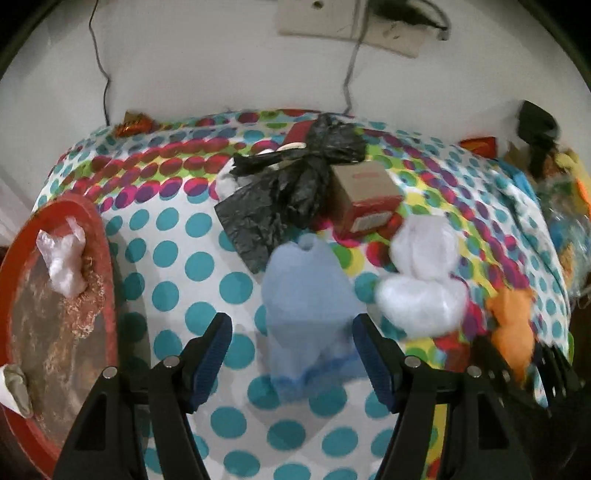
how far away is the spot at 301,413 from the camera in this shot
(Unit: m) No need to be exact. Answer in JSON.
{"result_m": 0.12}
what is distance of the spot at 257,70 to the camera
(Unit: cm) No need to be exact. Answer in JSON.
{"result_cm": 21}
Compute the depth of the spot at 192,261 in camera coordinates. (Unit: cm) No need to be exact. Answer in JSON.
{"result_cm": 16}
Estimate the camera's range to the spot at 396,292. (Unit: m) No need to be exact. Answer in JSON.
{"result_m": 0.12}
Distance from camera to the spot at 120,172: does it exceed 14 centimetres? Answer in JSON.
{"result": true}
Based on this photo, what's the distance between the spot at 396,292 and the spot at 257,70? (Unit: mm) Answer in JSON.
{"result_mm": 283}
